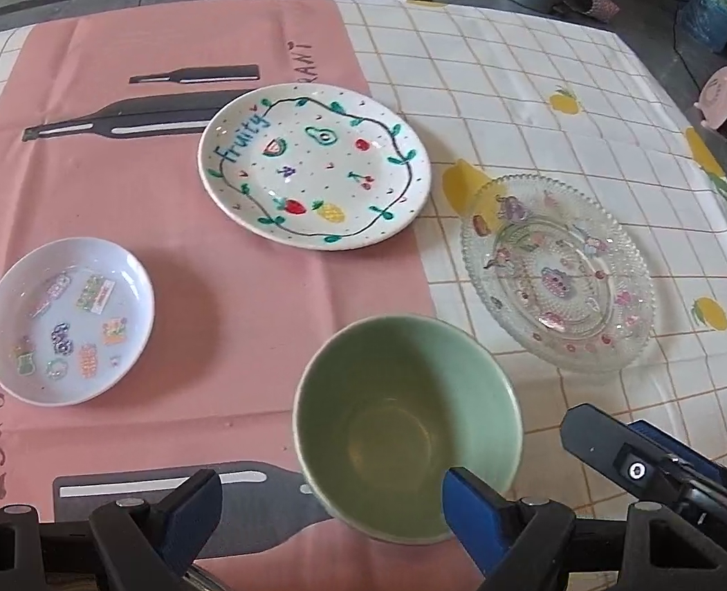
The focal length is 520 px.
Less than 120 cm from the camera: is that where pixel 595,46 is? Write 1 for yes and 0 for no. 1
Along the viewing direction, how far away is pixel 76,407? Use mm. 222 mm.
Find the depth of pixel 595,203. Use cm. 34.9 cm.
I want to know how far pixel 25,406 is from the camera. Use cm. 21.5 cm.
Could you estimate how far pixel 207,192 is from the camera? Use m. 0.302 m.
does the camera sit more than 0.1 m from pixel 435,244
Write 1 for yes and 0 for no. 1
